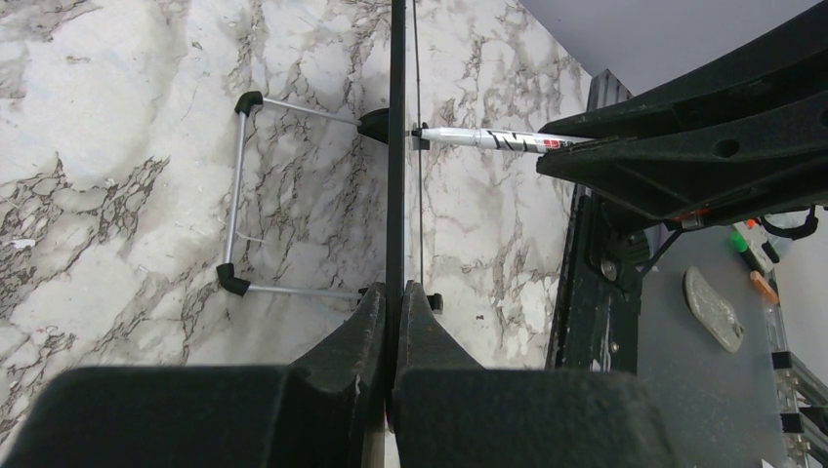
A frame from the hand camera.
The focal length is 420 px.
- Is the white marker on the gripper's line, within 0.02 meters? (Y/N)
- N
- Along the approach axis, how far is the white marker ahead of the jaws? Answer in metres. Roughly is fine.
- around 0.09 meters
